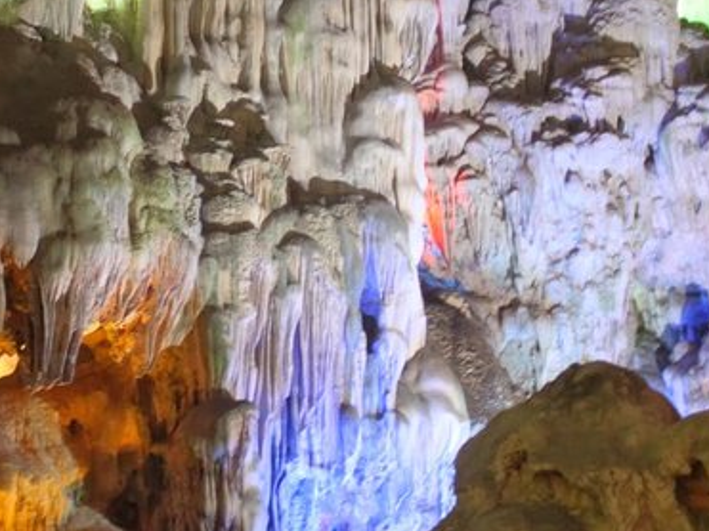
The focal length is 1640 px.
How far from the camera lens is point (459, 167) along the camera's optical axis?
1319 centimetres

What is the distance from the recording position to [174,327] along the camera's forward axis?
33.1ft

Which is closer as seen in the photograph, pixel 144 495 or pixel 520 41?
pixel 144 495

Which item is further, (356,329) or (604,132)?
(604,132)

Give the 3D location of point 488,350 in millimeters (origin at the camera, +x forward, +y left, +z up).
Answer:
(12964, -1036, -659)

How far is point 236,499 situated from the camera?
1034 centimetres

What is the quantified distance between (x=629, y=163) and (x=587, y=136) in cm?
44

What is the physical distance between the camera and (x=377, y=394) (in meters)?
11.2

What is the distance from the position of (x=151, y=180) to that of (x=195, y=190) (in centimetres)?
42

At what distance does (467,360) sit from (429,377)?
3.75 ft

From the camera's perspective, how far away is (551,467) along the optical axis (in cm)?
468

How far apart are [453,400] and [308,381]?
127 cm

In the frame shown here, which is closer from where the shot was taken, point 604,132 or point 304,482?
point 304,482

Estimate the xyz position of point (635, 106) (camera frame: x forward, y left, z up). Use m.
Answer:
(13.34, -2.25, 1.28)

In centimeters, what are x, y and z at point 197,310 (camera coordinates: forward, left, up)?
(1035, 99, -28)

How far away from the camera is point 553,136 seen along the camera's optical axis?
13.2 m

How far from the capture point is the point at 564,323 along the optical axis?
13.3 meters

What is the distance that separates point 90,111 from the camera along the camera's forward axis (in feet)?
30.0

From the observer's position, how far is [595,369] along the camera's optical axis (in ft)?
16.0

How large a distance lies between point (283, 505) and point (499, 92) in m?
4.22

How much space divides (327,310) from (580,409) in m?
6.25
